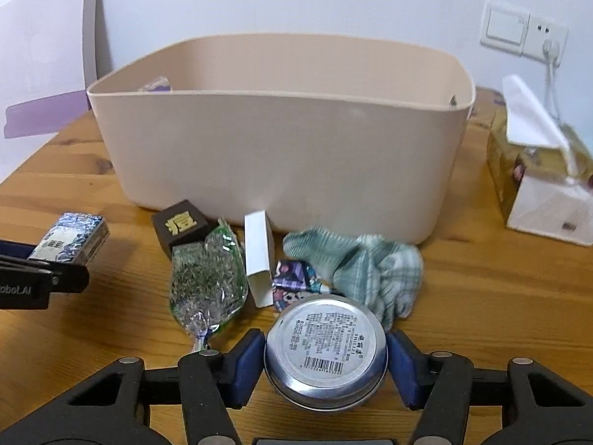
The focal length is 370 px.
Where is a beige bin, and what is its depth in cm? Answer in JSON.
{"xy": [281, 164], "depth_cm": 22.0}
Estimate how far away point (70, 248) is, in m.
0.20
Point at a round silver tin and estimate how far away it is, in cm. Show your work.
Pixel: (326, 351)
Edges: (265, 353), (386, 353)
Size in pixels = 386 − 265 = 121 px
Actual size ≈ 4.3 cm
Depth = focal length × actual size / size in pixels = 370 × 4.3 / 121 = 13.1 cm
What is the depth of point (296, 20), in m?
0.58
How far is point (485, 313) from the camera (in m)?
0.23
